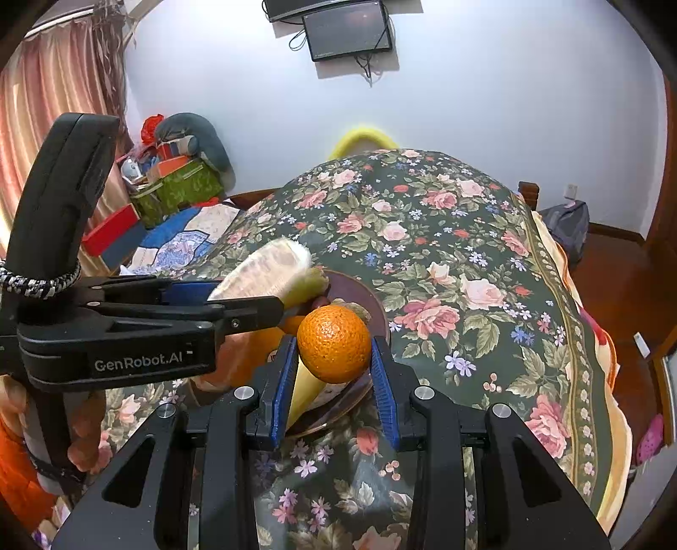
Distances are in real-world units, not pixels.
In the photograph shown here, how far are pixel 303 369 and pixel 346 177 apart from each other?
0.444 meters

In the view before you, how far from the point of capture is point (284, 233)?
0.424 meters

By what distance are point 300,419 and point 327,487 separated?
0.185ft

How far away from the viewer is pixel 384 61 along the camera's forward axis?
0.912 metres

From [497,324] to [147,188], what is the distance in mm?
1766

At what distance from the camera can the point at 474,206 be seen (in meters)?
0.387

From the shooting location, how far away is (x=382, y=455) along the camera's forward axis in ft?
0.486

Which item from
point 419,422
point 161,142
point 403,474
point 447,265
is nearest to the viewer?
point 419,422

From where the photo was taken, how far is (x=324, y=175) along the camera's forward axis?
0.548m

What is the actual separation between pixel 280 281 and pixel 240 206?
0.920 metres

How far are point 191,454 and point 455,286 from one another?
280 mm

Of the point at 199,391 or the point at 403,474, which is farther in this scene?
the point at 199,391

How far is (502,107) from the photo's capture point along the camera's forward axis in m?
0.873

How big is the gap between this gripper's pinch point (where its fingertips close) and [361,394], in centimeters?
6.6

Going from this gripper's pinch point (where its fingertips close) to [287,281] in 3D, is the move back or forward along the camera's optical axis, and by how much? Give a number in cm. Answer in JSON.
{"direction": "forward", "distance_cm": 3.0}

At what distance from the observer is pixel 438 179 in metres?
0.458

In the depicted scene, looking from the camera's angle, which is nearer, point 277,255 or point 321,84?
point 277,255

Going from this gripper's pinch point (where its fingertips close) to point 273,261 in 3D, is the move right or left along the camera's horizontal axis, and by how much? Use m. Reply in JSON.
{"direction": "left", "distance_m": 0.039}

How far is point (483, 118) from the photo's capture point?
3.135ft

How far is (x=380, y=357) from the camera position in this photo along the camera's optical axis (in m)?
0.102

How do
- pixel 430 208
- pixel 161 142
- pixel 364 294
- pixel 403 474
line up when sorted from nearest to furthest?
pixel 403 474 → pixel 364 294 → pixel 430 208 → pixel 161 142

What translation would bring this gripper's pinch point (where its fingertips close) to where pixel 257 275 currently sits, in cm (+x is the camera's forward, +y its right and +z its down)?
(3.8, -4.9, -4.0)

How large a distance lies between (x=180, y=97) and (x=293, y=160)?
981mm

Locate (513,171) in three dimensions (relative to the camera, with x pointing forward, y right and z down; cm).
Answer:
(107.6, 99.7, -59.7)

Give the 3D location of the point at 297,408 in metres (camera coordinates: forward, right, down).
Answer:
(0.150, -0.021, 0.080)

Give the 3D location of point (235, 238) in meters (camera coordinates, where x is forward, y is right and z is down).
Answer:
(0.505, -0.195, -0.085)

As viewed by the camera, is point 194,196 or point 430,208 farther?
point 194,196
